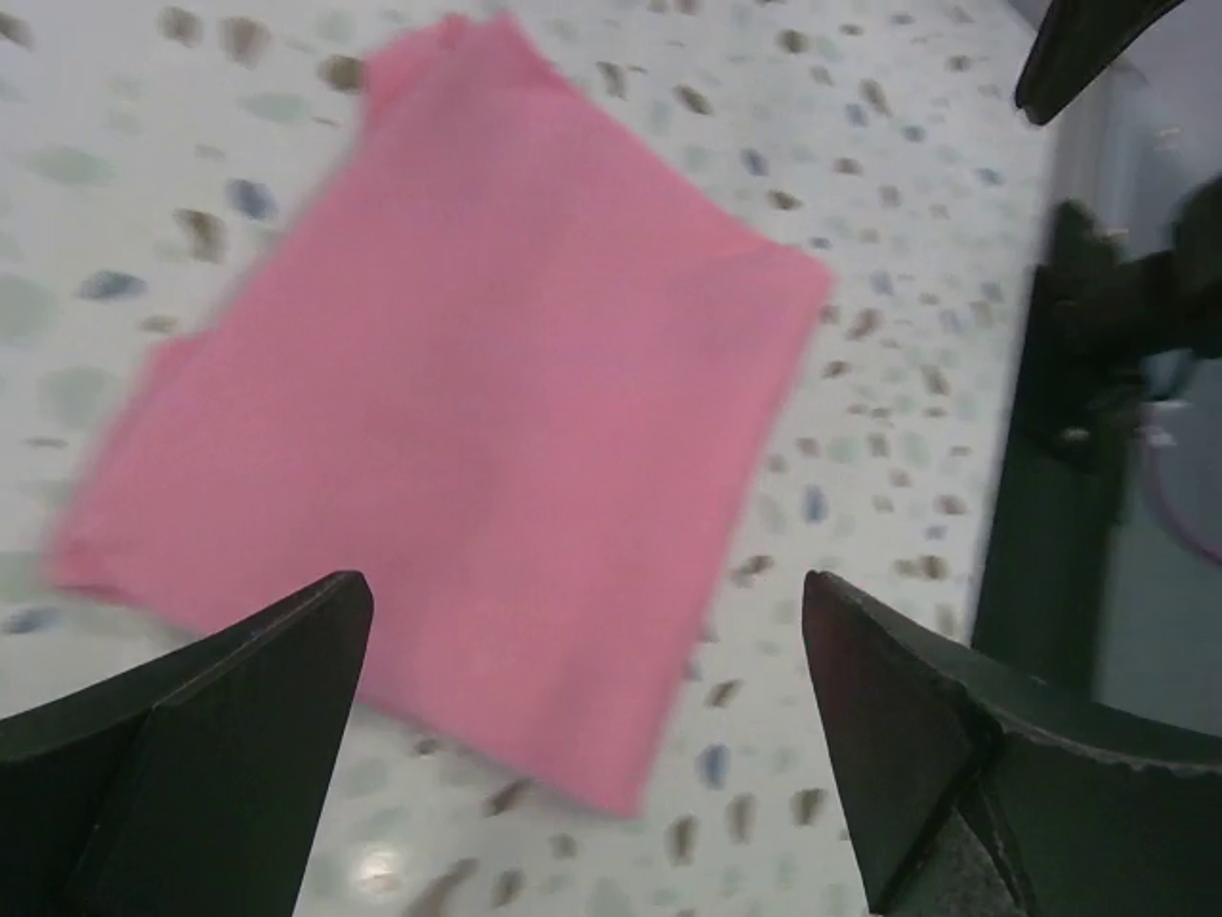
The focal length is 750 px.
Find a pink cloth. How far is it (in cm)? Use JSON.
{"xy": [493, 390], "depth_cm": 30.1}
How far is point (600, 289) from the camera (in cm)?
33.5
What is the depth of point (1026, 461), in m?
0.465
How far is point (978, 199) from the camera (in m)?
0.500
